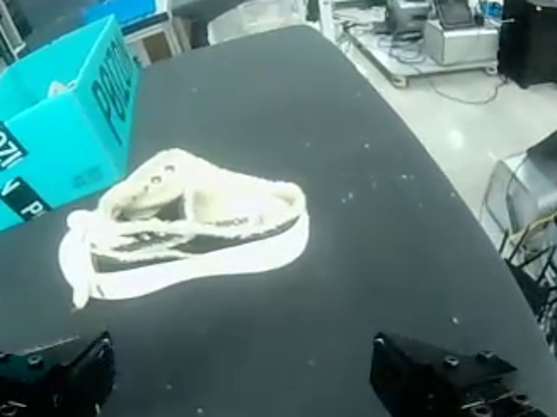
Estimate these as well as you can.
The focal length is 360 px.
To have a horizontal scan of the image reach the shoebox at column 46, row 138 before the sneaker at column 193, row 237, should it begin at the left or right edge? Left.
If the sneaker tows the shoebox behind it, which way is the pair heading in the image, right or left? Right.
